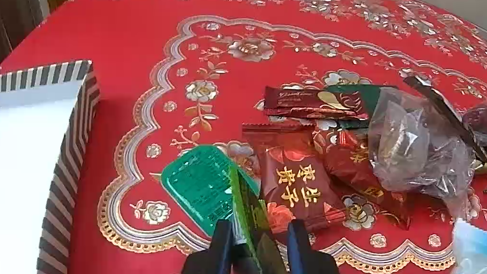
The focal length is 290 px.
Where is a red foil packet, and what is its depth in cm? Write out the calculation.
Location: (297, 188)
Opposite edges: (261, 183), (322, 165)
Span in pixels = sqrt((322 - 261)^2 + (183 - 165)^2) = 64 px
Physical span ≈ 4.0 cm
Depth = focal length * physical span / span in pixels = 290 * 4.0 / 64 = 18.1 cm
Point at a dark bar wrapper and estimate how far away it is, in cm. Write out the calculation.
Location: (281, 102)
Opposite edges: (264, 101), (364, 106)
Span in pixels = sqrt((364 - 264)^2 + (106 - 101)^2) = 100 px
Physical span ≈ 8.5 cm
Depth = focal length * physical span / span in pixels = 290 * 8.5 / 100 = 24.6 cm
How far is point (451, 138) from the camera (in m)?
0.16
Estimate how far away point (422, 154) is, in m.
0.15
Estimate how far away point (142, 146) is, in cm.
19.9
